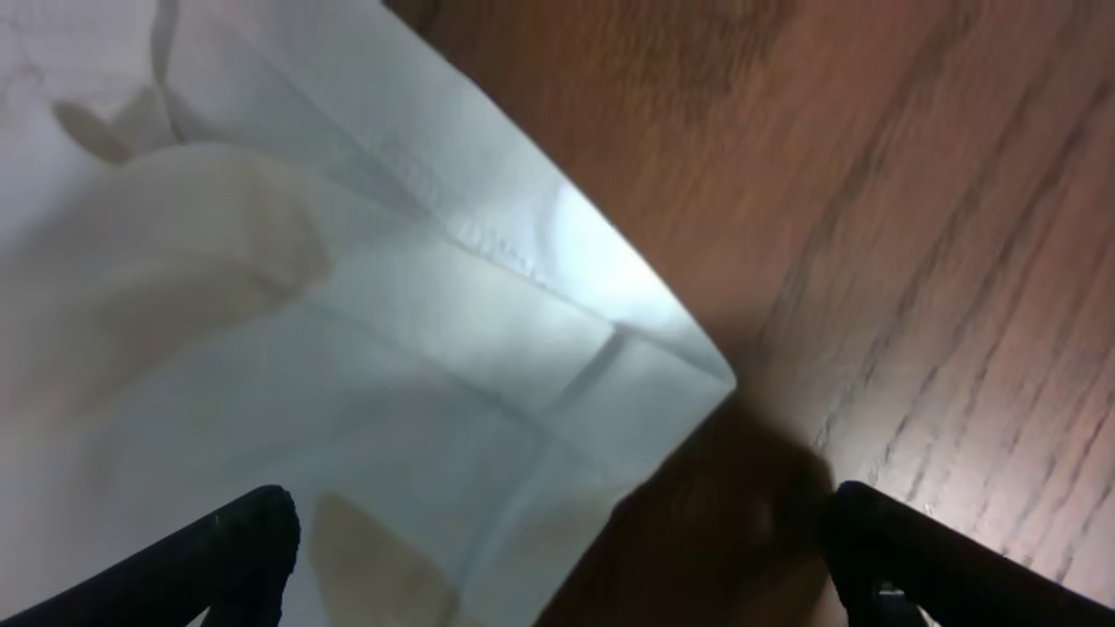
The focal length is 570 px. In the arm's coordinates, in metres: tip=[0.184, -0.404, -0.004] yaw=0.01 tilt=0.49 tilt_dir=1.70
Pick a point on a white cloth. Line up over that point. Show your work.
White cloth: pixel (361, 323)
Where the gripper would land: (557, 508)
Error right in the image ~ -0.036 m
Error up in the image ~ 0.032 m
Image right, in the arm's axes = (cos(yaw), sin(yaw)) = (cos(0.01), sin(0.01)) = (1.000, 0.010)
Image up, in the arm's axes = (-sin(yaw), cos(yaw)) = (-0.010, 1.000)
Move = error right * image right + error up * image up = -0.036 * (1.000, 0.010) + 0.032 * (-0.010, 1.000) = (-0.036, 0.032) m
New position = tip + move = (0.184, -0.404) + (-0.036, 0.032) = (0.148, -0.372) m
Length of the move = sqrt((-0.036)**2 + 0.032**2) = 0.048 m
Lined up already (within 0.02 m)? 0.048 >= 0.02, so no
